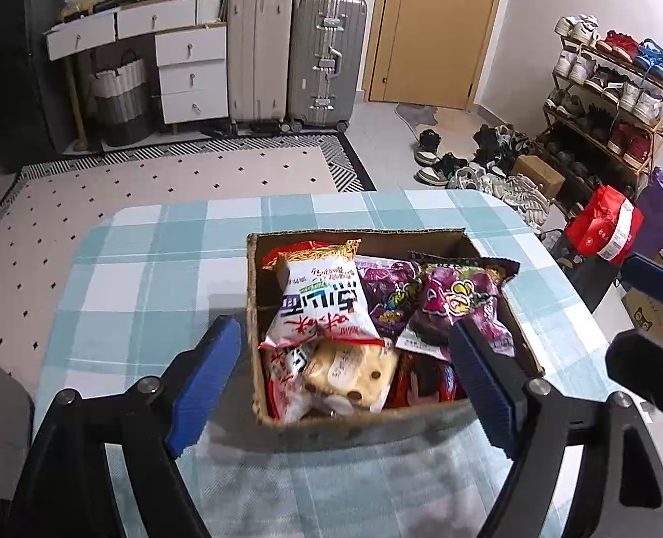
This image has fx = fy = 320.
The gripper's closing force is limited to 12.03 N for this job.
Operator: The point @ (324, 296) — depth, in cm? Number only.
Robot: 26.3
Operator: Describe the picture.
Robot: A black gripper with blue pads reaches towards an open box of snack packets on a checked tablecloth, with suitcases, a door and shoes in the room behind.
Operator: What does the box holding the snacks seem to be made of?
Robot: It seems to be made of brown cardboard.
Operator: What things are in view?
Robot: There are snack packets in an open box, a checked tablecloth, a gripper, suitcases, a desk with drawers, a rug, a door and lots of shoes.
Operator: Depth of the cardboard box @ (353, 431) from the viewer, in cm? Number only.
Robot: 22.7
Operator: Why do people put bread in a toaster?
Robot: They do it to make the bread warm, brown and crisp.
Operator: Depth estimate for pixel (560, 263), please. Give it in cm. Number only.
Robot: 107.1
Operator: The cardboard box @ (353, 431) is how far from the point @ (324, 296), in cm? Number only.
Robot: 11.2
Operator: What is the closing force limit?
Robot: The closing force is limited to 12.03 N.
